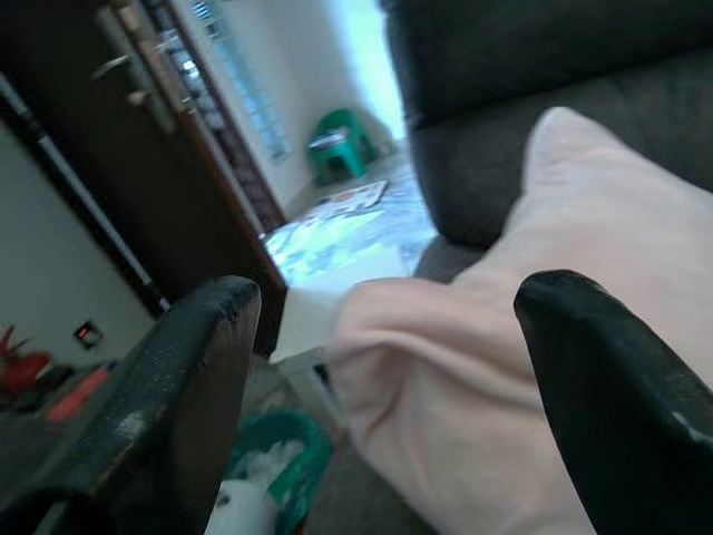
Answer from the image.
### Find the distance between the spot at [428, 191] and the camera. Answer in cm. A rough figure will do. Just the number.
68

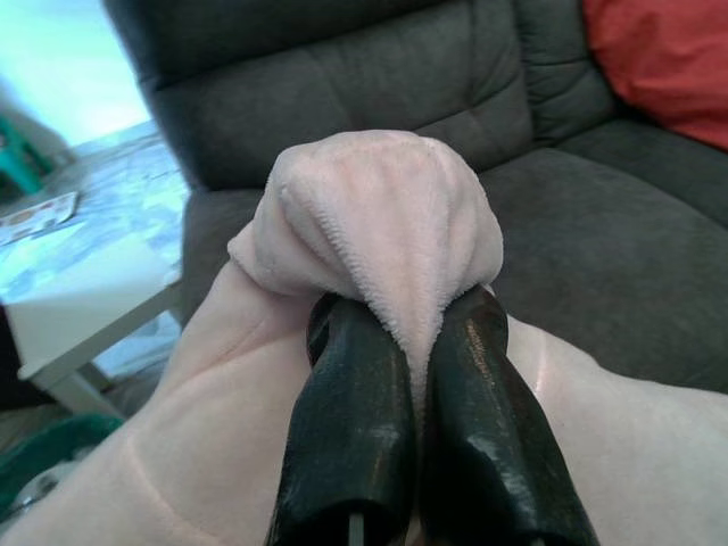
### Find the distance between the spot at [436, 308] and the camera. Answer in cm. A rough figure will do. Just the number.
7

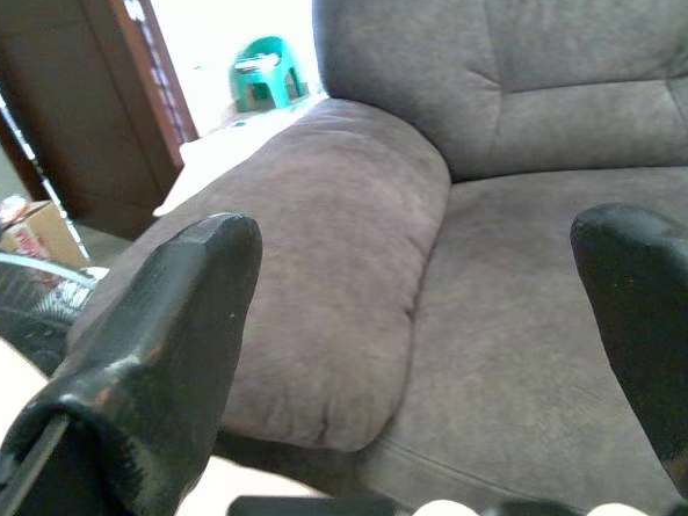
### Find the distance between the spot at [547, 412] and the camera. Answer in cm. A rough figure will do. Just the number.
36

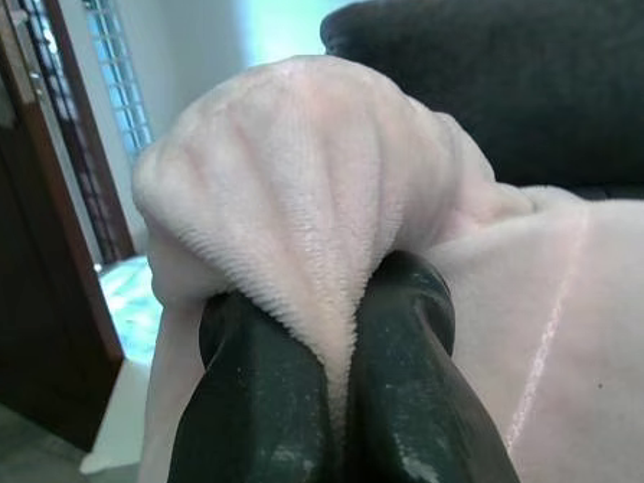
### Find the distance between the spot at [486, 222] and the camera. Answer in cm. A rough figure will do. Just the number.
12

